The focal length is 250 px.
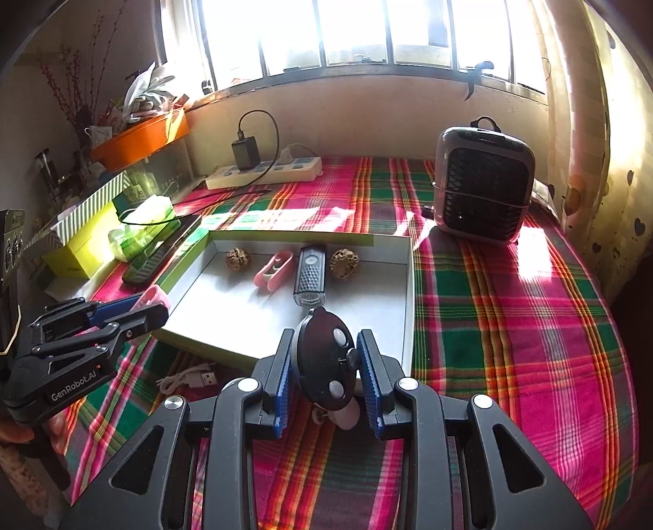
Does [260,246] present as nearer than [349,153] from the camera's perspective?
Yes

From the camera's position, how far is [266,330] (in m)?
0.22

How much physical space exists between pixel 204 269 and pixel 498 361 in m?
0.33

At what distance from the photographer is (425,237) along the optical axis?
28.5 cm

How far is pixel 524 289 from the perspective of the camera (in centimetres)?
20.7

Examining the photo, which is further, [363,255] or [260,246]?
[260,246]

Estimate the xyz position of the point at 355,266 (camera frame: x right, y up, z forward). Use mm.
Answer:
(29, 6, 233)

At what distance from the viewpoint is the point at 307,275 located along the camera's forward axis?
0.739 feet

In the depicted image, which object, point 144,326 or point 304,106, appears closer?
point 144,326

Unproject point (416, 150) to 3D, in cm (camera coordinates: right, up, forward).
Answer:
(20.2, 27.1, 47.8)

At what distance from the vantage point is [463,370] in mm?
164

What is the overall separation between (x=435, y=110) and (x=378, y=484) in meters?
0.59

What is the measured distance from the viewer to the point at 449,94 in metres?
0.37

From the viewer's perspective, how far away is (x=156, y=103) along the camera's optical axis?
1.164 ft

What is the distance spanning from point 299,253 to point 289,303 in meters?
0.07

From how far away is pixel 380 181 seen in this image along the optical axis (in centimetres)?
41.7

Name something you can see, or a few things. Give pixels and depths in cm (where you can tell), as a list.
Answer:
- small heater (483, 186): 21.6 cm
- USB cable (191, 376)

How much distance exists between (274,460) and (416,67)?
627 mm
